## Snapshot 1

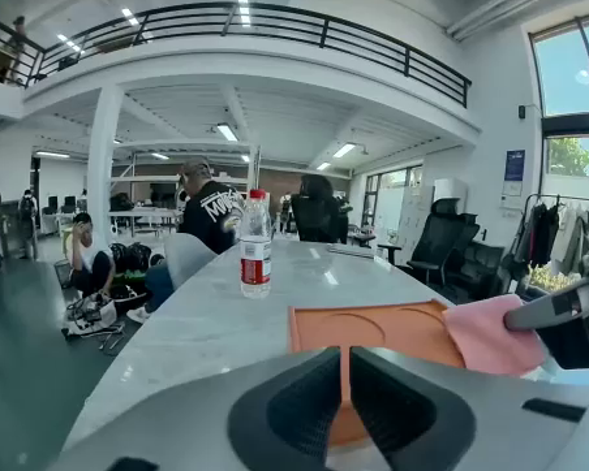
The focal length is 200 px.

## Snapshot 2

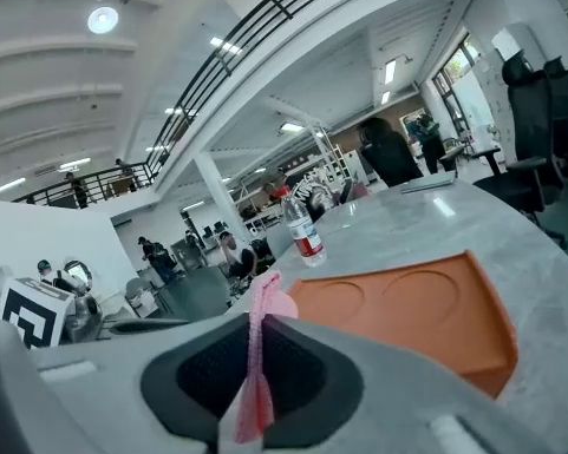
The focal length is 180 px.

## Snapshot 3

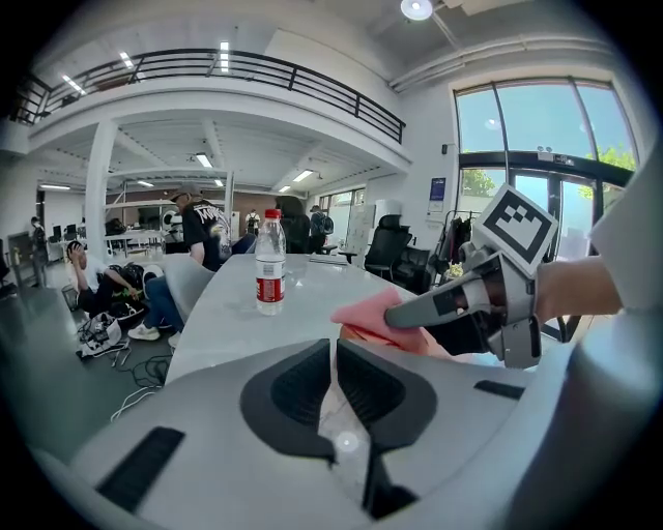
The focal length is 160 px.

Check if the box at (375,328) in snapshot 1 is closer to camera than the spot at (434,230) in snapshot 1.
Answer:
Yes.
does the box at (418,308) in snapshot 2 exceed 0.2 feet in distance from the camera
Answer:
Yes.
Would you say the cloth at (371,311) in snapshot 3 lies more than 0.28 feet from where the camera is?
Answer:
Yes.
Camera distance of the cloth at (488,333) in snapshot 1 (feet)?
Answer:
0.5 feet or so.
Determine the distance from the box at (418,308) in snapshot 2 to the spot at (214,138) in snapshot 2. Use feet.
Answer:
About 11.4 feet.
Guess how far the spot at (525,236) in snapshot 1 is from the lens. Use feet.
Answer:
About 4.2 feet from the camera.
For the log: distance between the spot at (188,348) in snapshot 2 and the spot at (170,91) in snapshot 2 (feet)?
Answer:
Around 15.7 feet.
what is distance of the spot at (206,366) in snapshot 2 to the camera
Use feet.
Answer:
I'd estimate 0.2 feet.
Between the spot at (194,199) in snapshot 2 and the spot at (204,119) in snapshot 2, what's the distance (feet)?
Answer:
They're about 9.6 feet apart.
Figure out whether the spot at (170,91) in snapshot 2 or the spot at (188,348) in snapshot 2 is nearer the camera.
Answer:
Looks like the spot at (188,348) in snapshot 2.
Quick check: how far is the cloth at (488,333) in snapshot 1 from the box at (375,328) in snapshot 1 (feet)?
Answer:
My estimate is 0.5 feet.
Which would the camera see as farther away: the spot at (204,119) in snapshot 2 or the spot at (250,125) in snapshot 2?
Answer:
It's the spot at (250,125) in snapshot 2.
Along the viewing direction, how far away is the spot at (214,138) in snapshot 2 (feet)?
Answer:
The camera is 9.4 feet from the spot at (214,138) in snapshot 2.
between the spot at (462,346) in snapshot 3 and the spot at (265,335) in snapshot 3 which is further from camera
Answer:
The spot at (265,335) in snapshot 3, I'd say.
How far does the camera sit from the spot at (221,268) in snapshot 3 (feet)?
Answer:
Looks like 1.9 feet.
